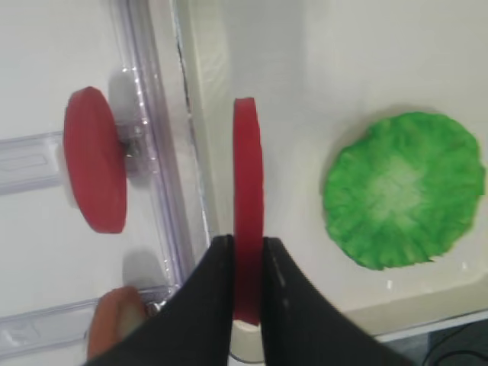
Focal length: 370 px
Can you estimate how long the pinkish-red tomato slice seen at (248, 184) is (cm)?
I'd say 6.9 cm.

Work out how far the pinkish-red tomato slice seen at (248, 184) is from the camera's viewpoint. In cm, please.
Close to 10.7 cm.

